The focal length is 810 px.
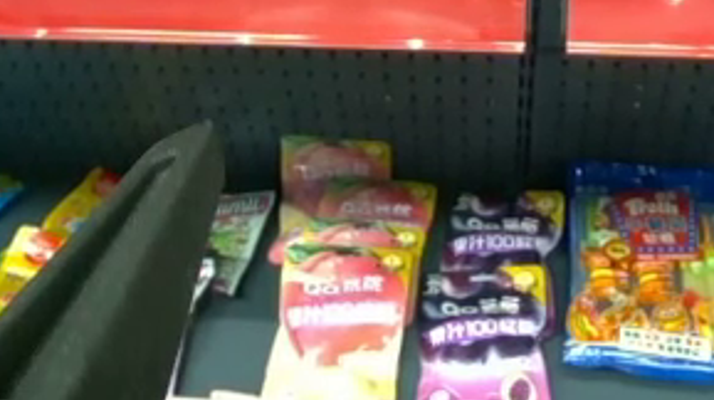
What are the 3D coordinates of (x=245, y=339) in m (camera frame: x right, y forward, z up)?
(-0.091, 0.736, -0.122)

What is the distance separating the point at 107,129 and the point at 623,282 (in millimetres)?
544

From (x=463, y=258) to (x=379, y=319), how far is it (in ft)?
0.35

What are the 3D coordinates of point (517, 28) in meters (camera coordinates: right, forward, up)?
(0.074, 0.359, 0.078)

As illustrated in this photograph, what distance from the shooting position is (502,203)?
0.78 metres

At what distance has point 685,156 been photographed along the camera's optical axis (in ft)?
2.53

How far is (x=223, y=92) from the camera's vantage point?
2.707 feet

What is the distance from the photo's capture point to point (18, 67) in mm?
854

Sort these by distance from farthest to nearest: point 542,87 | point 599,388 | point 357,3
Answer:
point 542,87 > point 599,388 > point 357,3

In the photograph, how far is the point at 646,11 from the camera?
1.129 ft

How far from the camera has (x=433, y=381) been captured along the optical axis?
65.6 cm

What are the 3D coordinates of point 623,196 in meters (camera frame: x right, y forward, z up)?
(0.255, 0.743, 0.004)

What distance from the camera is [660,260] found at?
0.69m

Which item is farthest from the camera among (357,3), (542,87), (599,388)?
(542,87)

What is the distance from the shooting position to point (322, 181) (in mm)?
830

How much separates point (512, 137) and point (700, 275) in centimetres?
22.4

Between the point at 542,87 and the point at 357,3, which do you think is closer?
the point at 357,3

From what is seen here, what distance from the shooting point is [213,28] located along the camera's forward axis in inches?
15.39

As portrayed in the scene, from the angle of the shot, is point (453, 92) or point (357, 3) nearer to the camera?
point (357, 3)

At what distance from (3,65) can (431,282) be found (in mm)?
474

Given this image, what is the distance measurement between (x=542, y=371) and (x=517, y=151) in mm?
240

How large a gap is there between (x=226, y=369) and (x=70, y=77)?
34.0 cm
